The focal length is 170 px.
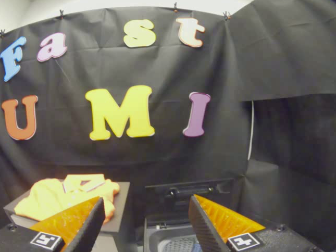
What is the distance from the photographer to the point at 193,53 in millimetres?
957

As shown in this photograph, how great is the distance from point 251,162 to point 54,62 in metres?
1.486

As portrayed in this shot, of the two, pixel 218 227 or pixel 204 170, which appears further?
pixel 204 170

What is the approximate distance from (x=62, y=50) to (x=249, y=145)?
1.408 meters

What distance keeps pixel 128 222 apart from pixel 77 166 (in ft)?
1.866

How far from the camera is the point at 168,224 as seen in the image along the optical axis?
631 mm

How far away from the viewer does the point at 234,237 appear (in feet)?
0.228

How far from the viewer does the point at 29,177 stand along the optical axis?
79.1 centimetres

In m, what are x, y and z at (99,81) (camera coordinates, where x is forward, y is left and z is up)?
(0.853, 0.373, 0.287)

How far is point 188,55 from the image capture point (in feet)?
3.104

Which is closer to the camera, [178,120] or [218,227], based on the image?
[218,227]

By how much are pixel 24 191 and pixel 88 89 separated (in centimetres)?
96.7

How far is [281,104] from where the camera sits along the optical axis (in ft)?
2.607

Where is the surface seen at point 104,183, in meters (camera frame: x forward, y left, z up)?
(0.534, 0.223, -0.232)

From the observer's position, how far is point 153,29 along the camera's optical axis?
2.935ft

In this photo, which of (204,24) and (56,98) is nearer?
(56,98)

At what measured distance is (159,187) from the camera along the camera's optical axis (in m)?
0.607
